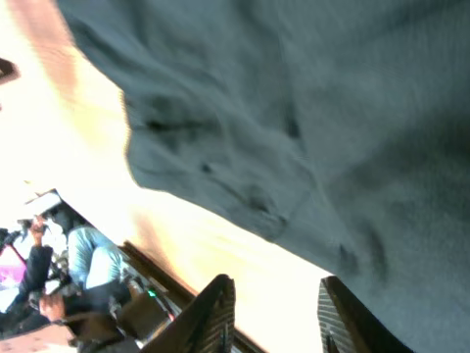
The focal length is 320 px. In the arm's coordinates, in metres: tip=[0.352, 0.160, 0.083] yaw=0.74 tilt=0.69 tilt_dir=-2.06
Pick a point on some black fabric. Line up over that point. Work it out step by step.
Black fabric: pixel (370, 124)
Going straight down, the gripper lands at: (394, 157)
Error right in the image ≈ -0.015 m
Error up in the image ≈ 0.012 m
Image right, in the arm's axes = (cos(yaw), sin(yaw)) = (cos(0.74), sin(0.74)) = (0.738, 0.674)
Image up, in the arm's axes = (-sin(yaw), cos(yaw)) = (-0.674, 0.738)
Move = error right * image right + error up * image up = -0.015 * (0.738, 0.674) + 0.012 * (-0.674, 0.738) = (-0.019, -0.001) m
New position = tip + move = (0.352, 0.160) + (-0.019, -0.001) = (0.333, 0.159) m
Length of the move = sqrt((-0.019)^2 + (-0.001)^2) = 0.019 m
Lined up before moving (within 0.02 m)? 0.019 < 0.02, so yes
